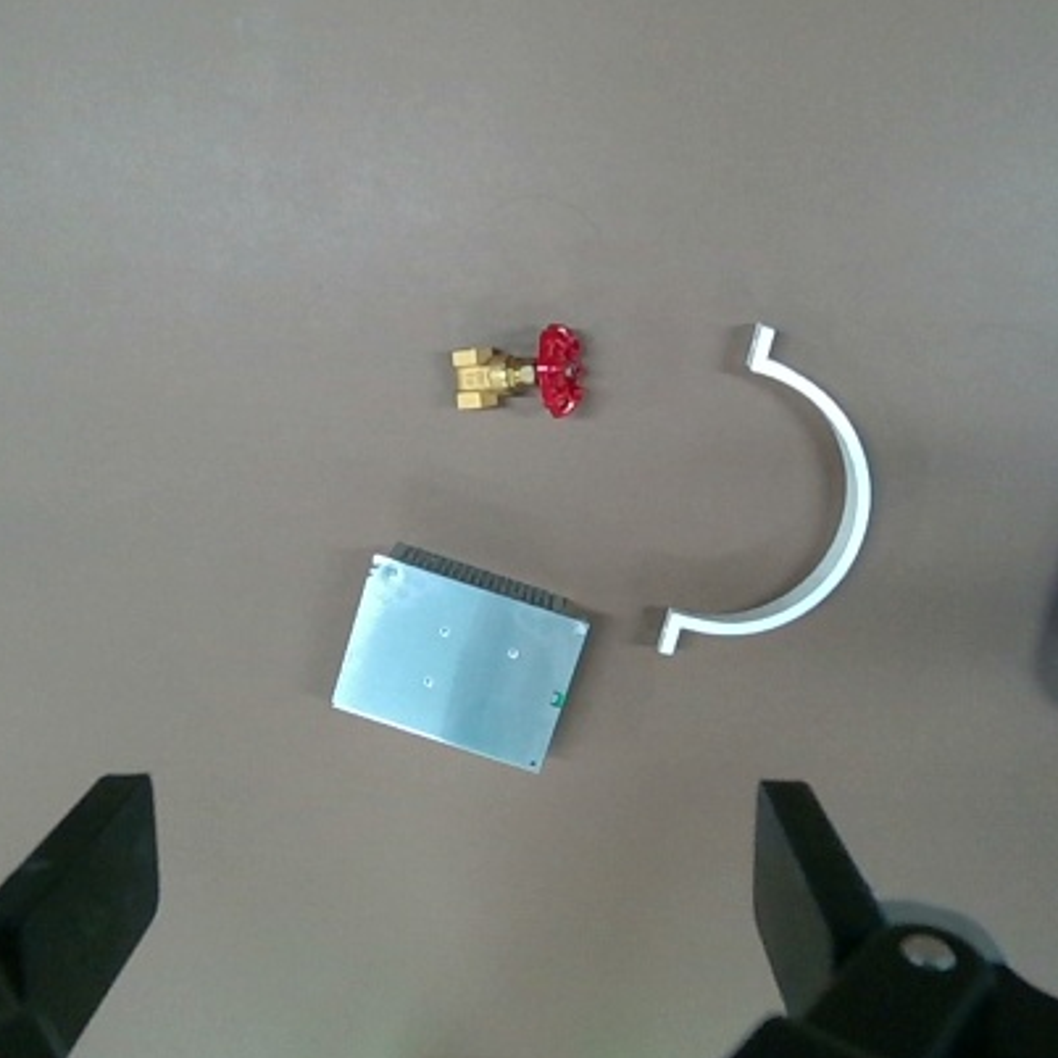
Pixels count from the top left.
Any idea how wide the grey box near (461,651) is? The grey box near (461,651): about 130mm.
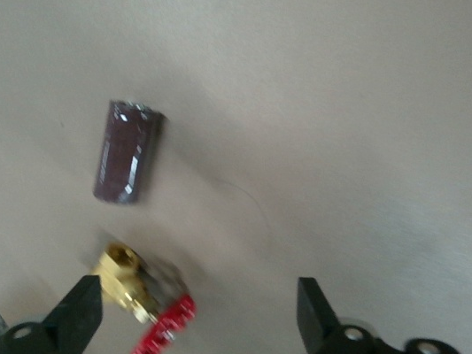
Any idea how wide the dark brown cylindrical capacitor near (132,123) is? The dark brown cylindrical capacitor near (132,123): about 28mm.
